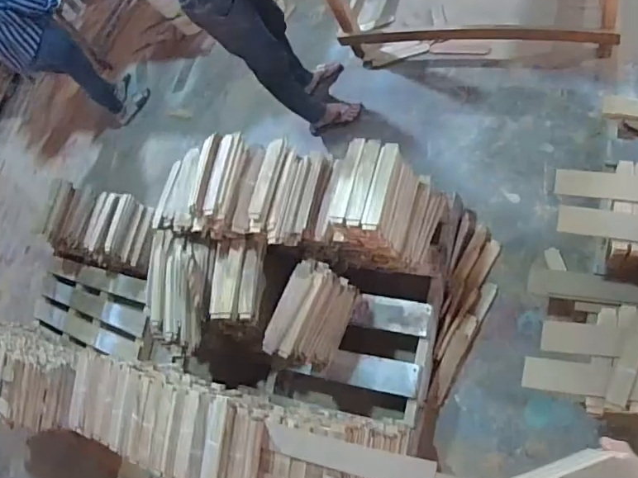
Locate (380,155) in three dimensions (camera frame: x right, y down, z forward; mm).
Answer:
(154, -217, 1310)

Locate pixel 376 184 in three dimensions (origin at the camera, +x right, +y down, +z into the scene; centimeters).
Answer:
(14.5, -14.0, 130.9)

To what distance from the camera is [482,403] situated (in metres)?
1.381

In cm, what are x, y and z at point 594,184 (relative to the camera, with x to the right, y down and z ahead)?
(67.5, -14.6, 112.6)

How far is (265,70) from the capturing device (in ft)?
5.395

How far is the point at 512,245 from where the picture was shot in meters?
1.508

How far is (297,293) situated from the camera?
1383 mm

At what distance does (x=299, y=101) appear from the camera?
1782 millimetres

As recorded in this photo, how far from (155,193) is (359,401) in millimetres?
1452

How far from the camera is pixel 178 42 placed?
2.744m

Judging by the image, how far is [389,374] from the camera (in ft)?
4.716

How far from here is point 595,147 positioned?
4.912 ft

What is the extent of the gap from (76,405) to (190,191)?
75.6 cm

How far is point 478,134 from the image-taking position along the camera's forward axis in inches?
67.44

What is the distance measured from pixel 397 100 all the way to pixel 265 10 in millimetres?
677
